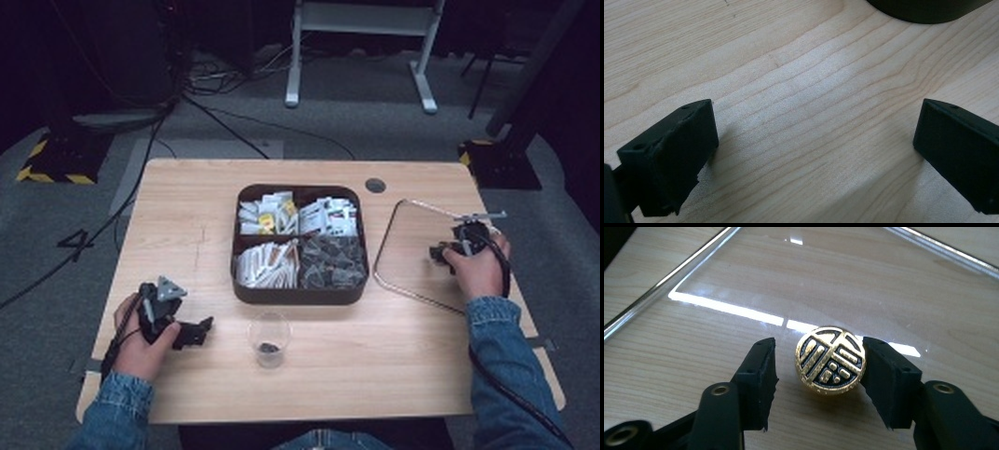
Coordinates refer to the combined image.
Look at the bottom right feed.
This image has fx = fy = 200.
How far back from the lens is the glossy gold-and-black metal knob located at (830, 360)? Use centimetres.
8.2 cm
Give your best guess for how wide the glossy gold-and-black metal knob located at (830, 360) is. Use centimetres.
2.8 cm
